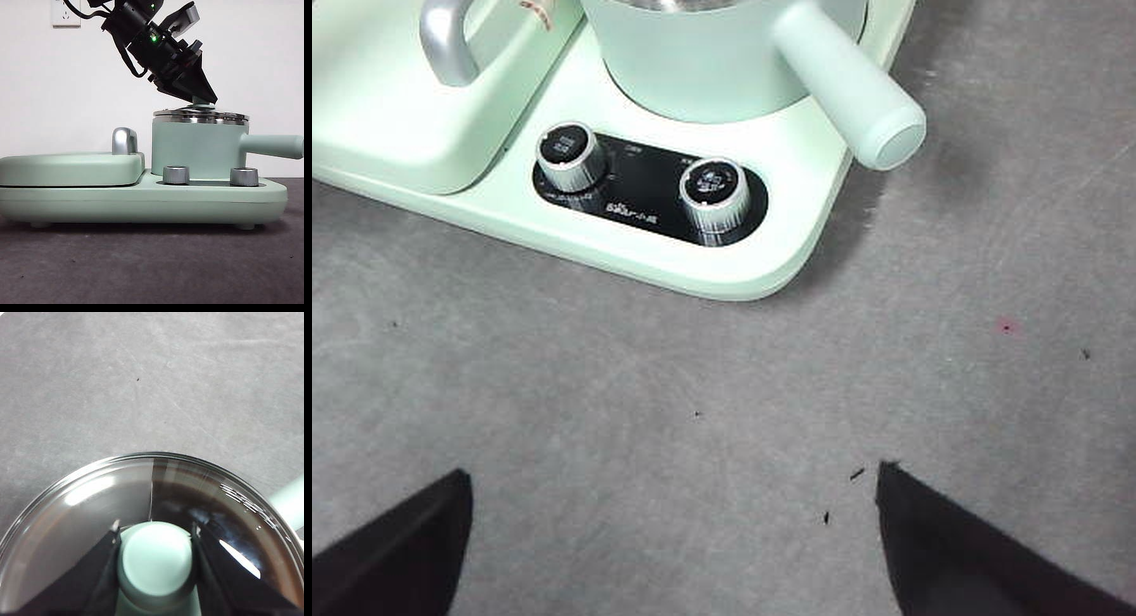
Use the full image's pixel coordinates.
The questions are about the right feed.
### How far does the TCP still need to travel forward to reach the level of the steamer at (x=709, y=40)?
Roughly 25.5 centimetres.

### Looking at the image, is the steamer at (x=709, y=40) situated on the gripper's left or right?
right

